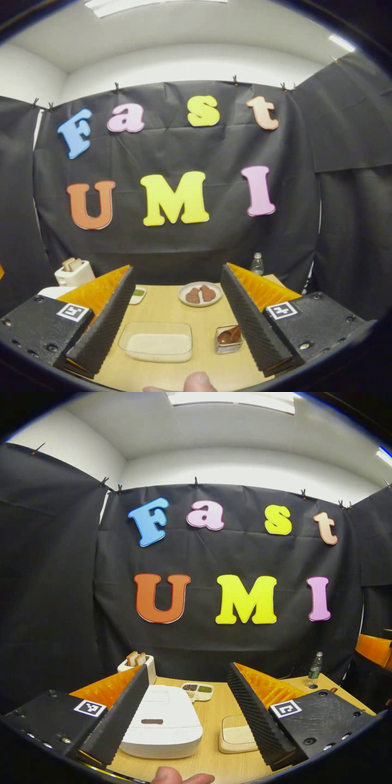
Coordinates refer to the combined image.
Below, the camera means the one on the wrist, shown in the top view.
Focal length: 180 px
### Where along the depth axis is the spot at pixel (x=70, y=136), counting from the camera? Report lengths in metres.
roughly 0.844 m

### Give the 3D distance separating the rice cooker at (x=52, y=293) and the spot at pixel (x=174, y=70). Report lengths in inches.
roughly 71.6 in

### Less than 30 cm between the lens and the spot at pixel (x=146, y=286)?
no

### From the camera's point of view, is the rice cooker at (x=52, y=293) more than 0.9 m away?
no

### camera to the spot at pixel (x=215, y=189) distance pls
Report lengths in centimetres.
roughly 97.4 cm

